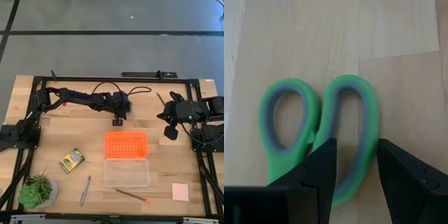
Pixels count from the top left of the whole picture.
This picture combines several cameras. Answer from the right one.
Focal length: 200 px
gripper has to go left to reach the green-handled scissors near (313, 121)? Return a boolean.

true

